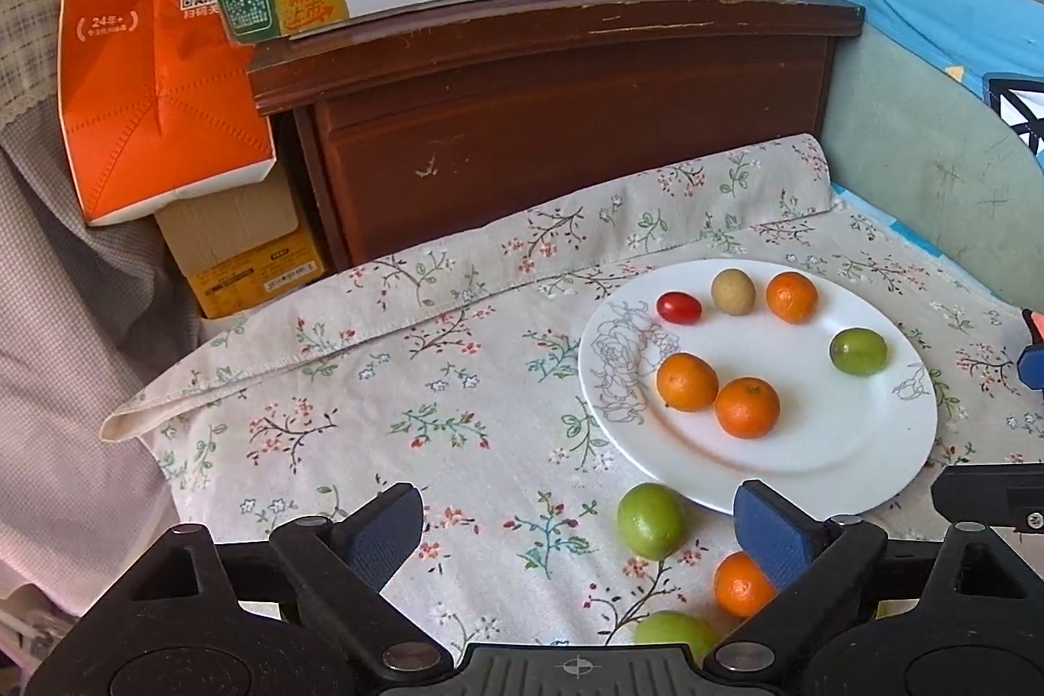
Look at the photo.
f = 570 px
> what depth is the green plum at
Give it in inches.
8.7 in
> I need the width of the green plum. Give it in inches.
1.2 in
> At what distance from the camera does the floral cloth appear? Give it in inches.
12.5 in
